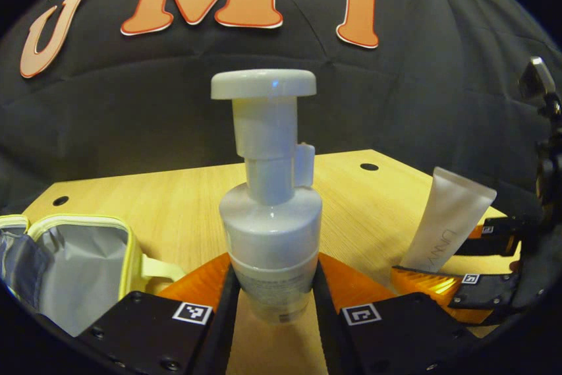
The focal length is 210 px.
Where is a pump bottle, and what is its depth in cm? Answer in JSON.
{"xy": [270, 234], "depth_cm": 8.1}
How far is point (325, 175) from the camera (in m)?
0.490
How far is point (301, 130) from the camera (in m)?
0.563
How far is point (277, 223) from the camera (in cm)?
8.4
